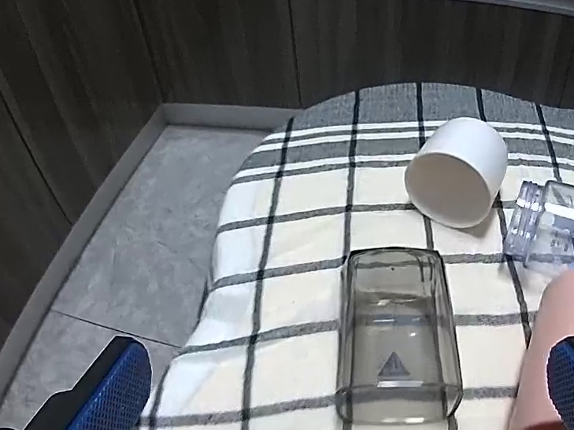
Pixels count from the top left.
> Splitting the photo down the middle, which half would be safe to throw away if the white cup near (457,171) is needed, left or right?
left
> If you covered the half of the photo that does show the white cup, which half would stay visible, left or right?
left
